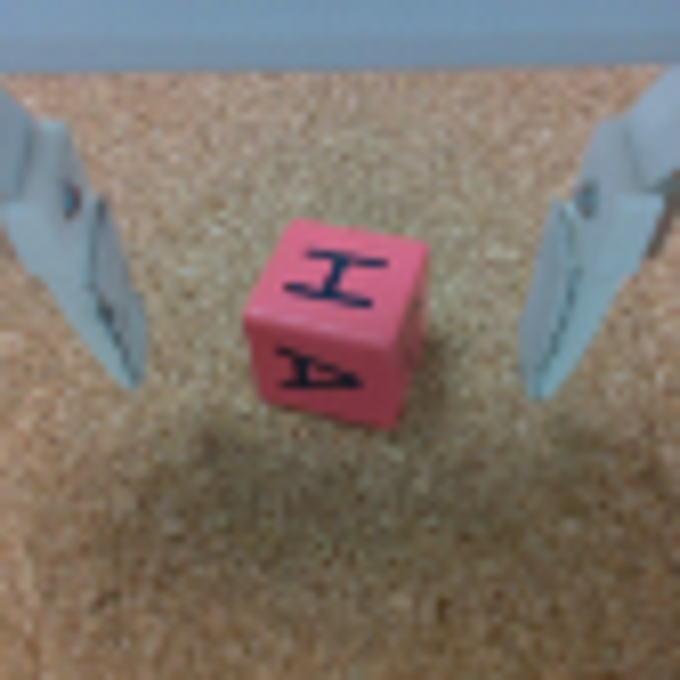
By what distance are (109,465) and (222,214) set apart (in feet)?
0.288

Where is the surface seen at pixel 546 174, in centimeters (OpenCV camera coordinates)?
(6.1, -5.2, 26.5)

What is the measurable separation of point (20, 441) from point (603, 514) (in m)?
0.141

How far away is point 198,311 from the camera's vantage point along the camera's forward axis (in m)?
0.236

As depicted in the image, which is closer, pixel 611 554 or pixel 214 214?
pixel 611 554

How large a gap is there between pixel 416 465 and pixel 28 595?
0.302 ft

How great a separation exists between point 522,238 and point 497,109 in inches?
2.39

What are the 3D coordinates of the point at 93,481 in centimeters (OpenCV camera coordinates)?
(-6.1, 3.4, 20.6)

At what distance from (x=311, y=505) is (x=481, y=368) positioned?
57mm

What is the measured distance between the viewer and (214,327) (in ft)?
0.761

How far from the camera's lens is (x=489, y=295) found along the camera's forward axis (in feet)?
0.772

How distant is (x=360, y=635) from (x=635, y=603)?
0.058 m

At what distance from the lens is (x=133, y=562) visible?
0.635ft

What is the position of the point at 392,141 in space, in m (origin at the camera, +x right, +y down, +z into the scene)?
(0.014, -0.065, 0.277)

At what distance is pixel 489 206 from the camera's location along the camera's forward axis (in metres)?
0.257

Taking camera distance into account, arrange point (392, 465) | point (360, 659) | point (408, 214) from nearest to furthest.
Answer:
point (360, 659) < point (392, 465) < point (408, 214)

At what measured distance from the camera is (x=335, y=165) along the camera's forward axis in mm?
271

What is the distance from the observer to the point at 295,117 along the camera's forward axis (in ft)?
0.940

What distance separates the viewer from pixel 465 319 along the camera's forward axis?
230 mm

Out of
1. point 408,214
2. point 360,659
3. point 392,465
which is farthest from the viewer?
point 408,214

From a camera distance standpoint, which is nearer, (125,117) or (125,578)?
(125,578)

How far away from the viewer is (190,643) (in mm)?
182

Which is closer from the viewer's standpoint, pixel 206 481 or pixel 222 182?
pixel 206 481
